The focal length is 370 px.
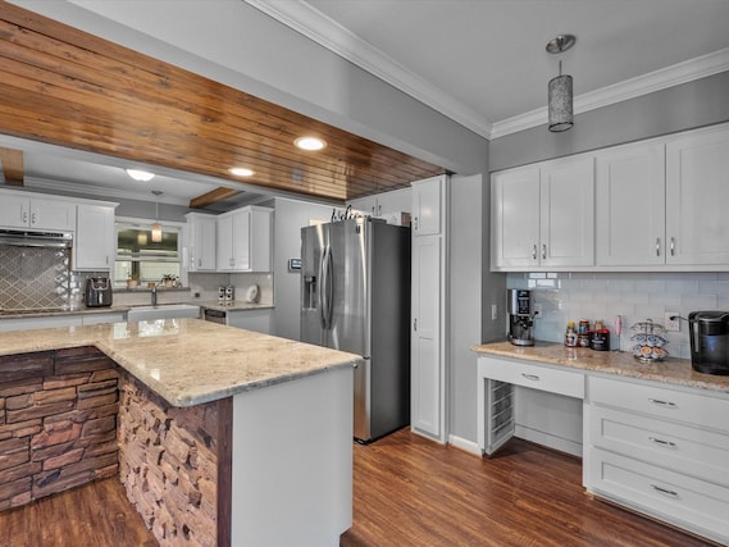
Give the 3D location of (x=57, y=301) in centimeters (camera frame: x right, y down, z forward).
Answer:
(-386, 35, 479)

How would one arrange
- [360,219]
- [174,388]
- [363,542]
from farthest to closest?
[360,219] > [363,542] > [174,388]

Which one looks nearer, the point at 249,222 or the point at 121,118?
the point at 121,118

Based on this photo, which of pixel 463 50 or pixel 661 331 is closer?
pixel 463 50

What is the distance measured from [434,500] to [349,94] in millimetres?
2400

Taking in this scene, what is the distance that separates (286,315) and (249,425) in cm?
381

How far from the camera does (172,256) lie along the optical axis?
5734 millimetres

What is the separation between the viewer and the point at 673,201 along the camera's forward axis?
2.18m

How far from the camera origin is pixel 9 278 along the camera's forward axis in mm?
4501

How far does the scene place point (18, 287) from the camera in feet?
14.9

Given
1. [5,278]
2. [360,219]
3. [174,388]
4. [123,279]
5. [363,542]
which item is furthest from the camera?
[123,279]

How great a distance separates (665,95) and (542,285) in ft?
4.81

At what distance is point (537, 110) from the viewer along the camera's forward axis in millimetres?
2656

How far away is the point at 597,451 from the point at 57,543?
301cm

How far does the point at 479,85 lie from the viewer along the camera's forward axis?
2324 mm

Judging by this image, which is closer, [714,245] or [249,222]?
[714,245]

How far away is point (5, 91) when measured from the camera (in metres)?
1.85

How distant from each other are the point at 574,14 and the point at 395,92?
91 cm

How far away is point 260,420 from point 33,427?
1906 millimetres

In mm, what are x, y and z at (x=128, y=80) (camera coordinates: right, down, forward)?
(-1080, -888, 1740)

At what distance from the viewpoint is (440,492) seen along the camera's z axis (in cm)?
240

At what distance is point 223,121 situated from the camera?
220 cm

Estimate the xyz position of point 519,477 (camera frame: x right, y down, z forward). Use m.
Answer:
(1.07, 1.41, 2.57)
